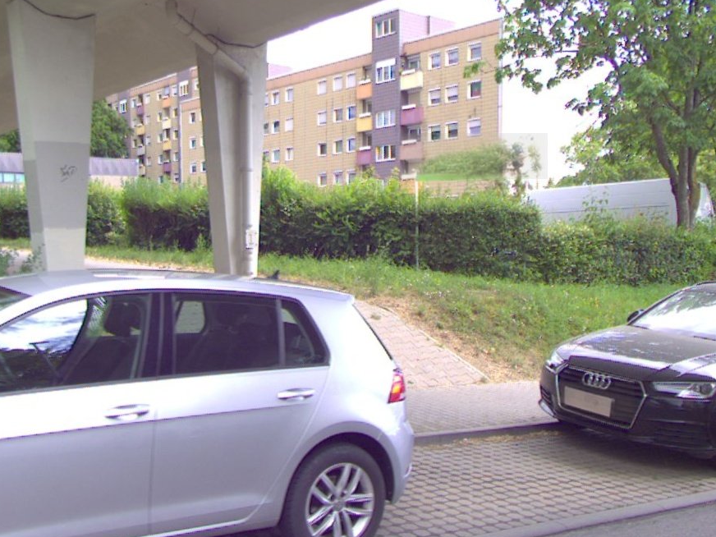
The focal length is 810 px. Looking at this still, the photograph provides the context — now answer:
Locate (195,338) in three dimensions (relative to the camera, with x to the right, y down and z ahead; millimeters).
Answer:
(-1099, 454, 5355)

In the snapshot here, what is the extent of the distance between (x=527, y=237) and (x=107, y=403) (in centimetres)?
1211

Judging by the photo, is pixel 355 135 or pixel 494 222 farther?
pixel 355 135

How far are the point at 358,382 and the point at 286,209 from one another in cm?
1275

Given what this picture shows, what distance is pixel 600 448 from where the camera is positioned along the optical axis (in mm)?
7281

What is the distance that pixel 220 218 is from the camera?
1238 centimetres

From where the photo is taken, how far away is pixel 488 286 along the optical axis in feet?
42.9

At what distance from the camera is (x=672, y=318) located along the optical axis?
26.7ft

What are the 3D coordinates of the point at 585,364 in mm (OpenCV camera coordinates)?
(1919, 792, 7164)

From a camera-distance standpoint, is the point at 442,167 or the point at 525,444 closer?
the point at 525,444

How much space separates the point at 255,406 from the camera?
3958 mm

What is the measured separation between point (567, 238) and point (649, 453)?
8.13 meters

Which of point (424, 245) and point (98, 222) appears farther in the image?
point (98, 222)

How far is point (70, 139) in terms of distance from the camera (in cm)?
1057

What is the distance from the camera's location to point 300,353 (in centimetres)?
441

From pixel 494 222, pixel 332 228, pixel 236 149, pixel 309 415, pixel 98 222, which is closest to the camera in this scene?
pixel 309 415

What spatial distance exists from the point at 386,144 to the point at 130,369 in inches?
2502

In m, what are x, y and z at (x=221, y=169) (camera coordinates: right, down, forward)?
(-2.12, -1.47, 12.35)

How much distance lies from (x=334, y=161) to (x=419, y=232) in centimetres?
5681

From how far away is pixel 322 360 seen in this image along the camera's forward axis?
4.31m

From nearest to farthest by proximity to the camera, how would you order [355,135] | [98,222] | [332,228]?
[332,228], [98,222], [355,135]

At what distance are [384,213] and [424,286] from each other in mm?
3247

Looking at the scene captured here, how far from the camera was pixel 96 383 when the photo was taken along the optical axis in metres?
3.48
